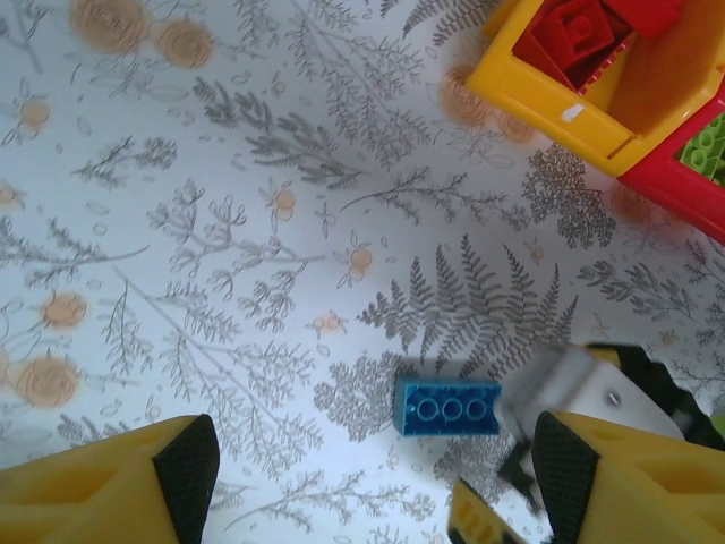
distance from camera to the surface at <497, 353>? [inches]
~12 inches
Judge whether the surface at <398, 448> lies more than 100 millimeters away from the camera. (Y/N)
Y
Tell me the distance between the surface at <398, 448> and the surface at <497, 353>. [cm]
~9 centimeters
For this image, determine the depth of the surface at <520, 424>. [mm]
~161 millimeters
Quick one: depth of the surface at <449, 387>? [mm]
~265 millimeters
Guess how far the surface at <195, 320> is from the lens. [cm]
~25 centimeters
